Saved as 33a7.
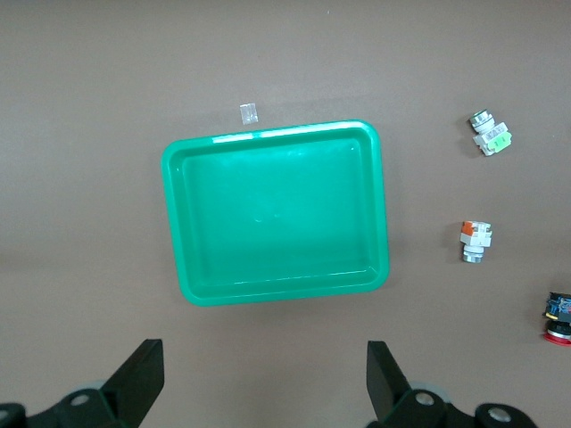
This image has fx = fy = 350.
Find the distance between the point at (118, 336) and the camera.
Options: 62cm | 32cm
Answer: 62cm
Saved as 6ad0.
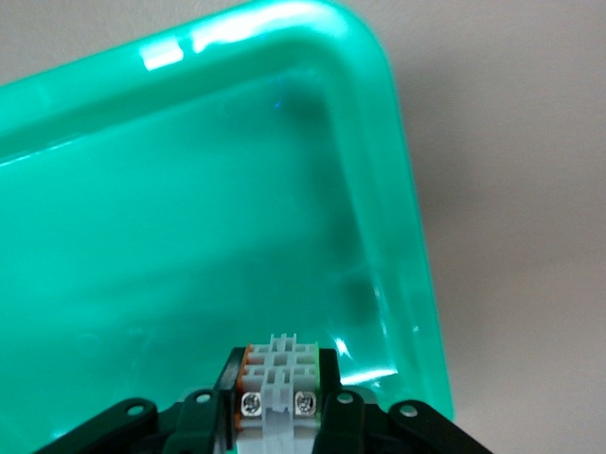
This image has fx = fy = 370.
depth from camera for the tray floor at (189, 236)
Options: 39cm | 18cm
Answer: 18cm
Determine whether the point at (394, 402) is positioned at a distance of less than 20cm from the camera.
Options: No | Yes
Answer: No
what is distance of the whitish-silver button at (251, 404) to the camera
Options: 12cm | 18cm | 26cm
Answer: 12cm
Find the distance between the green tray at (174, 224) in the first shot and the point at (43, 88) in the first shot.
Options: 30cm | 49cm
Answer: 30cm
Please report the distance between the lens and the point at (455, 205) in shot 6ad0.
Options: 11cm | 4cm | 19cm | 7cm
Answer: 19cm
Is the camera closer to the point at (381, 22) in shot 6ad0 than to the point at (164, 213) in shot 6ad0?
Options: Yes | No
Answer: Yes
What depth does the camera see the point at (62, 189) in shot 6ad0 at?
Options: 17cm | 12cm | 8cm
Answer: 17cm
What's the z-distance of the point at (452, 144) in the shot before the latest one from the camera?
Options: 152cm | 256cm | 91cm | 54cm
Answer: 54cm
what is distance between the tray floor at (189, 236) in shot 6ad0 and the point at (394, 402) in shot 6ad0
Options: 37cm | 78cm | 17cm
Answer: 17cm
